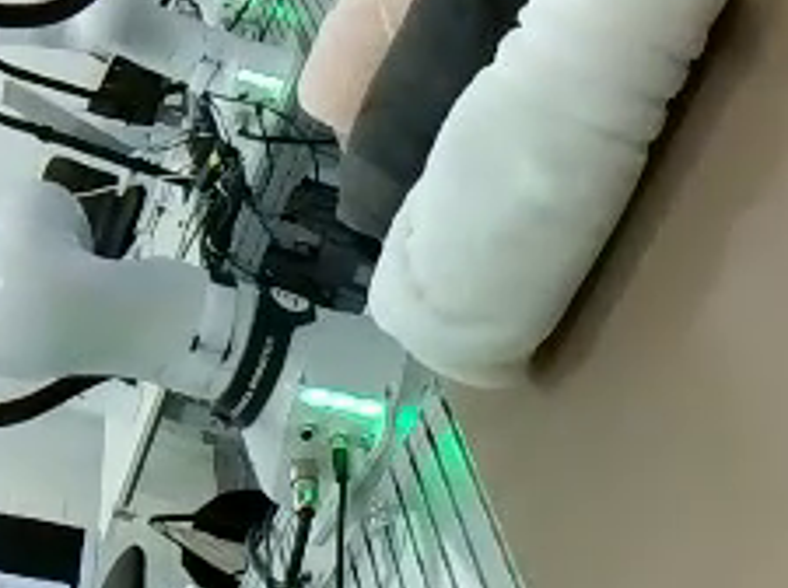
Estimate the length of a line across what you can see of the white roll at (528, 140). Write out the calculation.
Real size ≈ 8.4 cm
Edges: (456, 102), (629, 194)
Size in pixels = sqrt((629 - 456)^2 + (194 - 102)^2) = 196 px
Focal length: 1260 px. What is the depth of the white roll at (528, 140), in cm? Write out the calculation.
Distance from the camera = focal length * real size / size in pixels = 1260 * 8.4 / 196 = 54.0 cm
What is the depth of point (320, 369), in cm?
109.1
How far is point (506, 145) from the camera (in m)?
0.516
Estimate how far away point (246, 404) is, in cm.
112.3
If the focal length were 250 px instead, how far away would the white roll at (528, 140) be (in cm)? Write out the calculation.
Distance from the camera = focal length * real size / size in pixels = 250 * 8.4 / 196 = 10.7 cm
